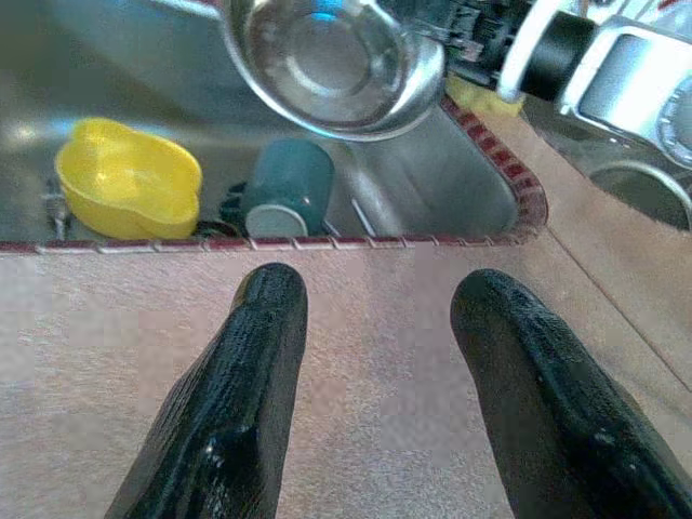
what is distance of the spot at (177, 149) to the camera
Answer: 0.386 m
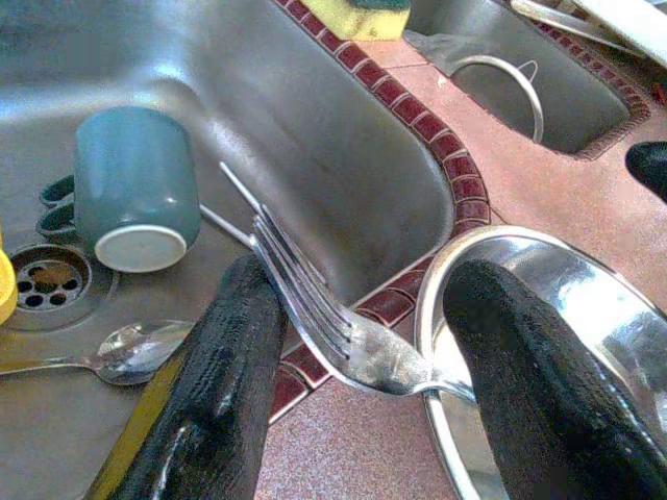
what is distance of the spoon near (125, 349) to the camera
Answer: 0.252 m
